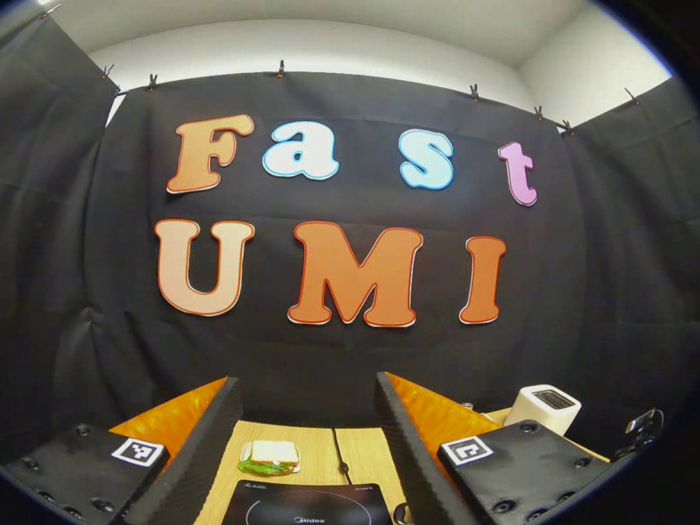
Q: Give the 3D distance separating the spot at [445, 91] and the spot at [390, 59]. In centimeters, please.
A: 37.7 centimeters
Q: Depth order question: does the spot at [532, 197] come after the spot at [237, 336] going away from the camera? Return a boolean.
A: true
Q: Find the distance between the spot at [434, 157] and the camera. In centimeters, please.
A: 80.6 centimeters
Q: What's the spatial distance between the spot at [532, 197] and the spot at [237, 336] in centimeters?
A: 109.4 centimeters
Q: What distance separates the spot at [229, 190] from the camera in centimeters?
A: 73.1 centimeters
